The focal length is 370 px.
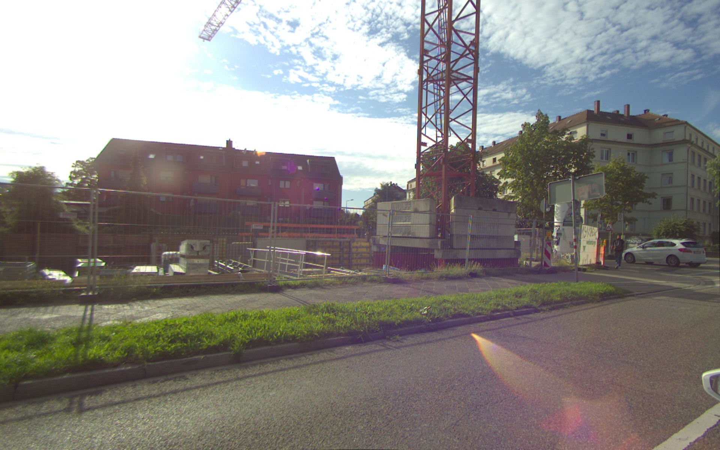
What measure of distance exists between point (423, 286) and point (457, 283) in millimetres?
1378

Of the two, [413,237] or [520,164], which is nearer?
[413,237]

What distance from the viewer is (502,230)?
16469 mm

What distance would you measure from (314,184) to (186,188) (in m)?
18.9

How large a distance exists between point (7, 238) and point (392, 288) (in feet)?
126

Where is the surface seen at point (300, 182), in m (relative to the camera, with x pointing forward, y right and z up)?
(58.58, -9.86, 6.88)

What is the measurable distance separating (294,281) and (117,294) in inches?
145

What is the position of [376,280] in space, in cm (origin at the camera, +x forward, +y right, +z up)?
(1025, 37, -141)

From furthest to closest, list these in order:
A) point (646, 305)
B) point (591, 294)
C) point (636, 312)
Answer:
point (591, 294), point (646, 305), point (636, 312)

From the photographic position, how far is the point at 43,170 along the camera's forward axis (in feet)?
112

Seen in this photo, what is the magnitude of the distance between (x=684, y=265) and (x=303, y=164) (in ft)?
164

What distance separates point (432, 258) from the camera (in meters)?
18.2

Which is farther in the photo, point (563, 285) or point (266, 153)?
point (266, 153)

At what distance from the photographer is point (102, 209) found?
42.5 m

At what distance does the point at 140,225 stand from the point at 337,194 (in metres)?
31.3

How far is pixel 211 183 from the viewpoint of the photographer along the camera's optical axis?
172 feet

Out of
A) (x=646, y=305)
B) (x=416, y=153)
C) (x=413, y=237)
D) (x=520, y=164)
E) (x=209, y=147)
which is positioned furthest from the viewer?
(x=209, y=147)

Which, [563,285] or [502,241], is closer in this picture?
[563,285]

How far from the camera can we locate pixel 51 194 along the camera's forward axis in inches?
1368

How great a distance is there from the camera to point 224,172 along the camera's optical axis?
179ft

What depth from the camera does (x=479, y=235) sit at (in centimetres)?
1570

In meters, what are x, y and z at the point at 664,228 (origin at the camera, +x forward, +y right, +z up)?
(37.72, 30.80, -0.03)

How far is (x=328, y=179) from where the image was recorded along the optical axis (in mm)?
59820
